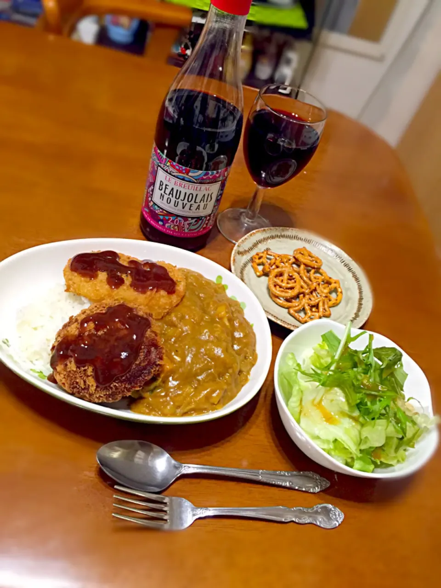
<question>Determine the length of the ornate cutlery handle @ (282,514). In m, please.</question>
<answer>0.112 metres</answer>
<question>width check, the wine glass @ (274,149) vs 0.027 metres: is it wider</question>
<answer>Yes</answer>
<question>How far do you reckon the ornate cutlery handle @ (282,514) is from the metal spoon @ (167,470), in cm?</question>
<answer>9.2 centimetres</answer>
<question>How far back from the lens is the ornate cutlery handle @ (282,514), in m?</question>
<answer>0.474 metres</answer>
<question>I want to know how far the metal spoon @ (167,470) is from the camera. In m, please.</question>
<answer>0.475 metres</answer>
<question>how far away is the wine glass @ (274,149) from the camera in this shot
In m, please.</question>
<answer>0.613 metres</answer>
